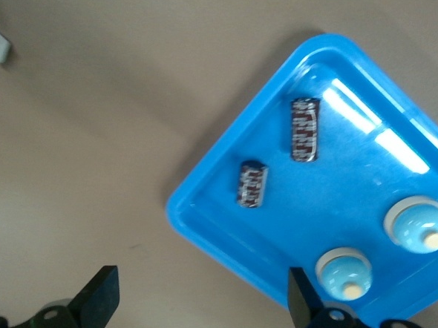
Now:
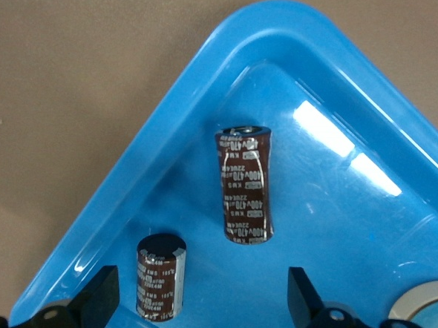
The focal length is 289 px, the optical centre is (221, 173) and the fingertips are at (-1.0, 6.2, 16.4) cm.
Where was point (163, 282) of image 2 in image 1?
[256, 183]
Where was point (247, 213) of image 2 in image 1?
[305, 144]
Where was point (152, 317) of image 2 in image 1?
[247, 205]
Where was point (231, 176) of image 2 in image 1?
[298, 123]
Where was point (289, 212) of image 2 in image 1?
[326, 148]
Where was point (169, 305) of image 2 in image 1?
[257, 198]
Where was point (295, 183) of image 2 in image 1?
[331, 131]
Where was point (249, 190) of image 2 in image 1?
[307, 131]
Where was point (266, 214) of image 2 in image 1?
[315, 145]
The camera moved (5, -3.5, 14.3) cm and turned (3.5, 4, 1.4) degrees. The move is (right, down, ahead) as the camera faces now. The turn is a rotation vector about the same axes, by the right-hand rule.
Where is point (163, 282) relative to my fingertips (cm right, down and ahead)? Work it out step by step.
In image 1: (256, 183)
Lens distortion: small
Without the rotation = (256, 183) rotated by (-3.5, -4, -1.4) degrees = (236, 200)
Shift in y = 200 - 282 = -82 px
Pixels from centre = 200 - 173 = 27 px
Depth = (focal length × move down - pixels from centre × move ahead) / shift = (289 × (-3.5) - 27 × 14.3) / (-82) = (-1011.5 - 386.1) / (-82) = -1397.6 / (-82) = 17.0 cm
Right of the camera = (x - centre x) × depth / focal length = (163 - 221) × 17.0 / 289 = -3.4 cm
Down from the camera = (y - centre y) × depth / focal length = (282 - 173) × 17.0 / 289 = 6.4 cm
Offset = (right, down, depth) - fingertips = (-3.4, 6.4, 17.0) - (-1.0, 6.2, 16.4) = (-2.4, 0.2, 0.6) cm
Would closing now pinch that exact spot? maybe
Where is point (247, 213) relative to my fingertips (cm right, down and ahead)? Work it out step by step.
In image 1: (305, 144)
Lens distortion: small
Without the rotation = (305, 144) rotated by (-3.5, -4, -1.4) degrees = (283, 160)
Shift in y = 160 - 213 = -53 px
Pixels from centre = 160 - 173 = -13 px
Depth = (focal length × move down - pixels from centre × move ahead) / shift = (289 × (-3.5) - (-13) × 14.3) / (-53) = (-1011.5 - (-185.9)) / (-53) = -825.6 / (-53) = 15.6 cm
Right of the camera = (x - centre x) × depth / focal length = (247 - 221) × 15.6 / 289 = 1.4 cm
Down from the camera = (y - centre y) × depth / focal length = (213 - 173) × 15.6 / 289 = 2.2 cm
Offset = (right, down, depth) - fingertips = (1.4, 2.2, 15.6) - (-1.0, 6.2, 16.4) = (2.4, -4.0, -0.8) cm
Would closing now pinch that exact spot? no
